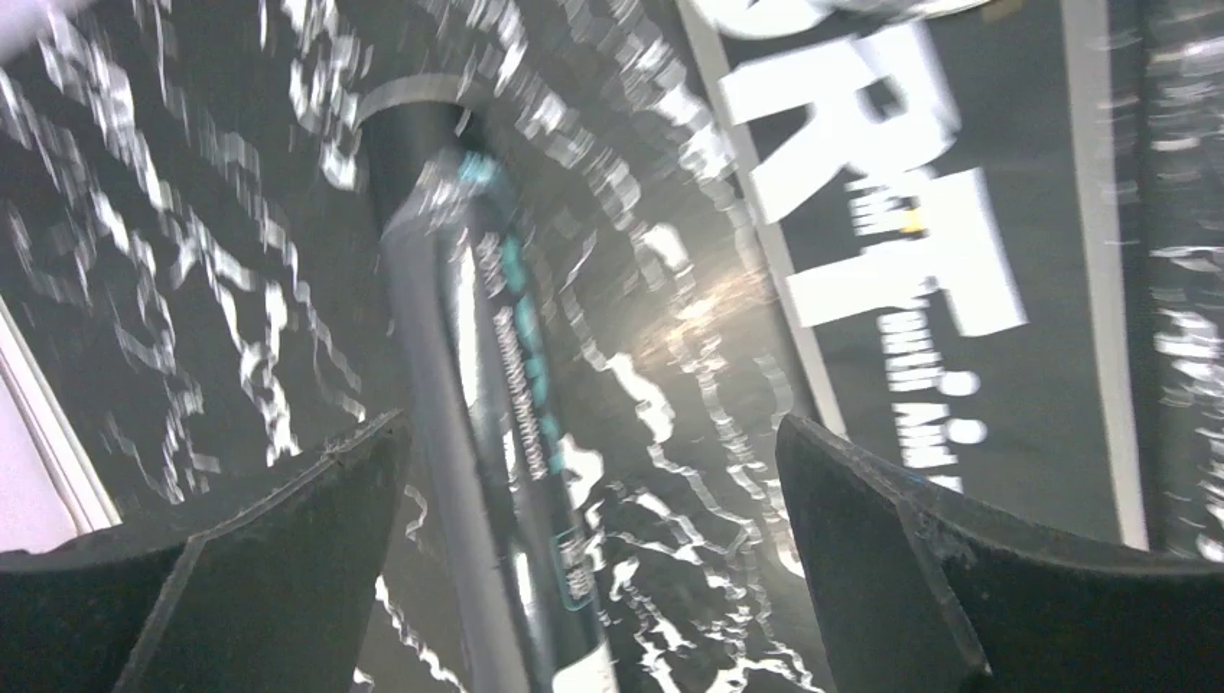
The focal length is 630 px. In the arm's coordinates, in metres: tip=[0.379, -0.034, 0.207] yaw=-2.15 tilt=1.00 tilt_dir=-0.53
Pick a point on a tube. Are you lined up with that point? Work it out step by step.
Tube: at (487, 426)
Going straight down, the gripper lands at: (623, 426)
Gap right in the image ~ -0.059 m
Gap up in the image ~ -0.001 m
Image right, in the arm's axes = (cos(yaw), sin(yaw)) = (cos(-2.15), sin(-2.15)) = (-0.547, -0.837)
Image up, in the arm's axes = (-sin(yaw), cos(yaw)) = (0.837, -0.547)
Move = gap right * image right + gap up * image up = -0.059 * (-0.547, -0.837) + (-0.001) * (0.837, -0.547) = (0.031, 0.050) m
Goal = tip + move = (0.379, -0.034) + (0.031, 0.050) = (0.410, 0.016) m
Length of the move = sqrt(0.031**2 + 0.050**2) = 0.059 m
Lined up (within 0.02 m)? 0.059 >= 0.02, so no
